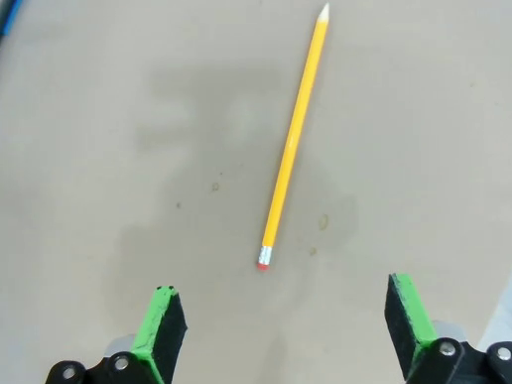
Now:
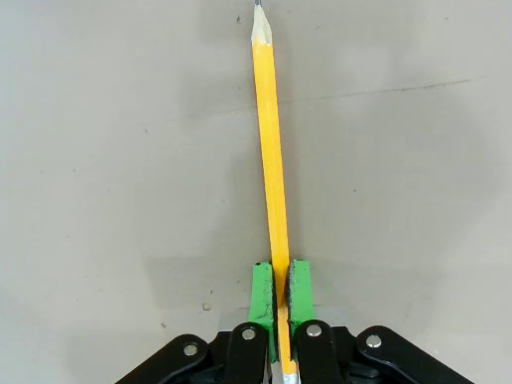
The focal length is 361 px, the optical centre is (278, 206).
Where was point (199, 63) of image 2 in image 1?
[238, 19]
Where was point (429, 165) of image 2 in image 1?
[362, 92]
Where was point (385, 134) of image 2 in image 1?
[337, 71]
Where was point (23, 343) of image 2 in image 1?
[31, 244]
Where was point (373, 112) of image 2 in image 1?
[331, 58]
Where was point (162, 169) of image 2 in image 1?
[204, 78]
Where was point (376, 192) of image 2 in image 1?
[332, 105]
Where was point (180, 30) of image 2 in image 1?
out of view
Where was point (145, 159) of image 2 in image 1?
[194, 70]
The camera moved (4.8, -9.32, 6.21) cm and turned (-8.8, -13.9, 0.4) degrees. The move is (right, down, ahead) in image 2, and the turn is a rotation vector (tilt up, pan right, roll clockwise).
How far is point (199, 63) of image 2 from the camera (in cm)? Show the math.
Match in image 1: (238, 19)
Lens distortion: too large to triangulate
Estimated depth ≈ 11.7 cm
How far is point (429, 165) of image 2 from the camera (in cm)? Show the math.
Match in image 1: (362, 92)
Lens distortion: too large to triangulate
Estimated depth ≈ 13.2 cm
